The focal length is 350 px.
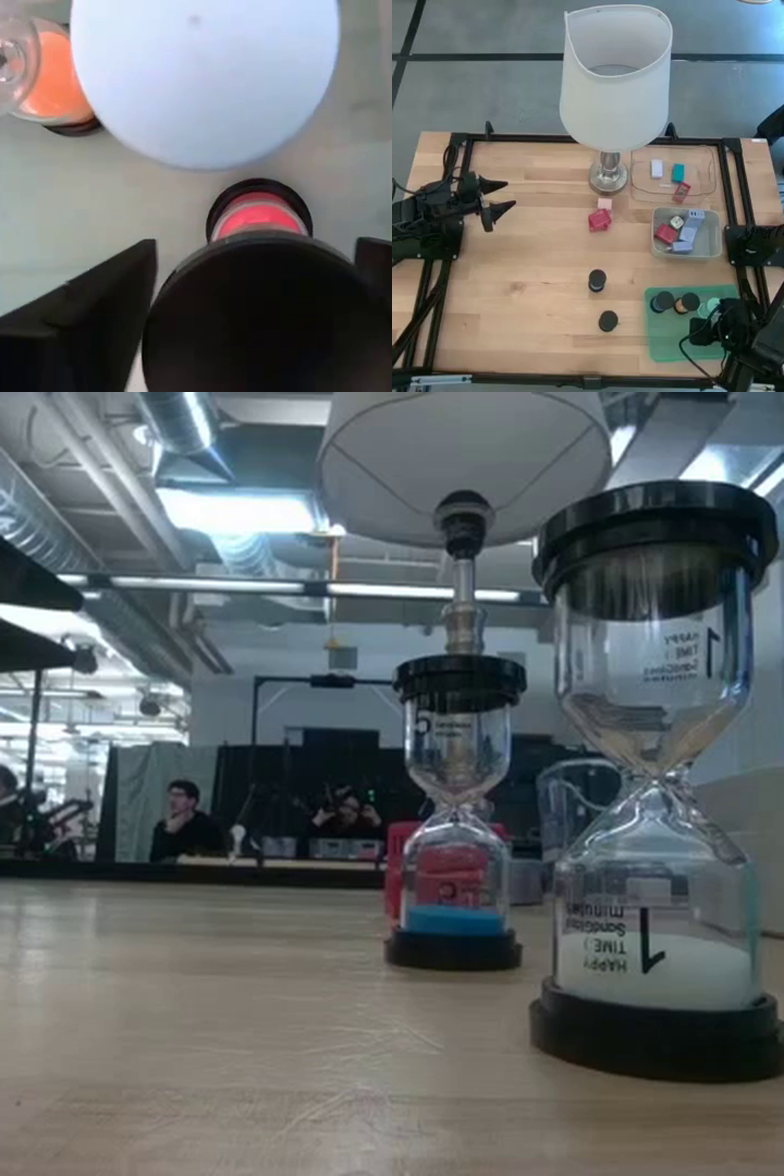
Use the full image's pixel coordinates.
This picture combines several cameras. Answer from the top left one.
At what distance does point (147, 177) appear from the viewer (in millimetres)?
164

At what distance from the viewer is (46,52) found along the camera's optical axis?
0.100 metres

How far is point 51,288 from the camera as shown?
0.180m

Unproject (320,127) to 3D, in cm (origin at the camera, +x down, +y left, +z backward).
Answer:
(-3.1, -5.5, -15.1)

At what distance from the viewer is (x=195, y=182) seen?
0.162m

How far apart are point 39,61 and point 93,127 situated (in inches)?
2.43

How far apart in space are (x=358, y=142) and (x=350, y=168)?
12 millimetres

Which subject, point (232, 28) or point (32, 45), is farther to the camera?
point (32, 45)

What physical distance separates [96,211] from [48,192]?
2.4cm

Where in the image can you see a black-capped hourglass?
(259,316)

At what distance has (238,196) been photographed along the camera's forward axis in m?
0.158

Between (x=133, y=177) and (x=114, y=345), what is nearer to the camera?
(x=114, y=345)

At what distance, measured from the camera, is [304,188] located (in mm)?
157

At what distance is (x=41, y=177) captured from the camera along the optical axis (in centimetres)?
17.0

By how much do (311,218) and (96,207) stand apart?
10.0 centimetres

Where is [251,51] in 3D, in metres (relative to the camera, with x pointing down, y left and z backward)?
(-0.023, -0.009, -0.056)

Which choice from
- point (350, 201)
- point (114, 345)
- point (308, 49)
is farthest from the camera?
point (350, 201)

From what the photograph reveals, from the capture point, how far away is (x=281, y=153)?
0.155 meters
